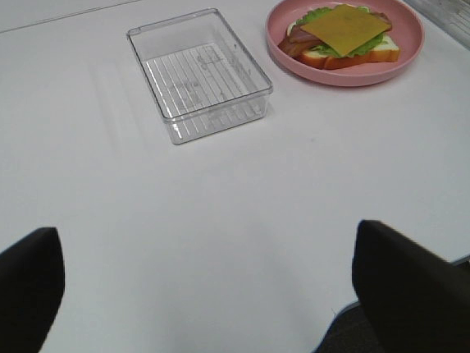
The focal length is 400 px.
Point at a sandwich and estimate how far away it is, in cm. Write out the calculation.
Position in the image: (341, 36)
Edge pixels: (279, 44), (389, 30)
Size in the image = sqrt((389 - 279)**2 + (44 - 30)**2) = 111 px
Actual size ~ 14.6 cm
Depth = focal length * actual size / size in the image = 400 * 14.6 / 111 = 52.6 cm
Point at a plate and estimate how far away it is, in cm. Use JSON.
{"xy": [407, 32], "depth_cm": 56.2}
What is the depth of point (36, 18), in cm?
67.2
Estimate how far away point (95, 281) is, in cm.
37.1
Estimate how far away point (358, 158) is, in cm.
44.8
